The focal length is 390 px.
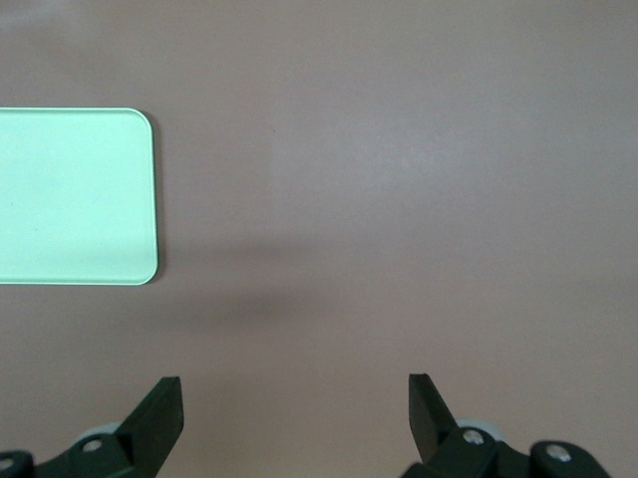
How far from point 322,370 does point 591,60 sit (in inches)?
24.03

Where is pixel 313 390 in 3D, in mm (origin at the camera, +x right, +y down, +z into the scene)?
(-13, 242, 620)

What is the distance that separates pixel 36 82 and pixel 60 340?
0.40m

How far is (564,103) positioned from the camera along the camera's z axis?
1.827ft

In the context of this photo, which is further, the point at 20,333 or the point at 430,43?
the point at 20,333

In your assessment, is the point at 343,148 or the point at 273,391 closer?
the point at 343,148

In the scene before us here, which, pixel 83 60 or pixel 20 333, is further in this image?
pixel 20 333

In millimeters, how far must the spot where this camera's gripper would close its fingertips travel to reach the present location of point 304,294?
438

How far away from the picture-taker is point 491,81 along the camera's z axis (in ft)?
1.82

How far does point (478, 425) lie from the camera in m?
0.62

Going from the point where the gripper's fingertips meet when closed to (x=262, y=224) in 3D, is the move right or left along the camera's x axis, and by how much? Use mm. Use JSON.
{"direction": "left", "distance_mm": 79}

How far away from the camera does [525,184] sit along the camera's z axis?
0.57 m

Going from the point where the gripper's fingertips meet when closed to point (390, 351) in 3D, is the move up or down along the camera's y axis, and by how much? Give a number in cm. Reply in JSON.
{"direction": "down", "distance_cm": 11.5}

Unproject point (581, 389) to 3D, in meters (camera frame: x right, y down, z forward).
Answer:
(0.416, 0.239, 0.611)

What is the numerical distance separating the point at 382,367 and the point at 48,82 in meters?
0.67

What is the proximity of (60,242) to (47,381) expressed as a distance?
9.28 inches

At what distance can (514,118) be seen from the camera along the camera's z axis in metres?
0.56

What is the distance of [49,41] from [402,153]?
54.3 centimetres

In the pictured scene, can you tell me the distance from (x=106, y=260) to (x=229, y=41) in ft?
1.25

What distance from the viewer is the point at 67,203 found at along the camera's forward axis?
0.59 m

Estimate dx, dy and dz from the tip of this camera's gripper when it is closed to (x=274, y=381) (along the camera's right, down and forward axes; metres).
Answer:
(-0.065, 0.168, 0.456)

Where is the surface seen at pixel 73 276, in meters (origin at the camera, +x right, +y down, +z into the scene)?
(-0.389, 0.056, 0.600)

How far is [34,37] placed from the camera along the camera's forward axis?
559mm

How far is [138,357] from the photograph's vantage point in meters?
0.62

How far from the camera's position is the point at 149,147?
574 mm
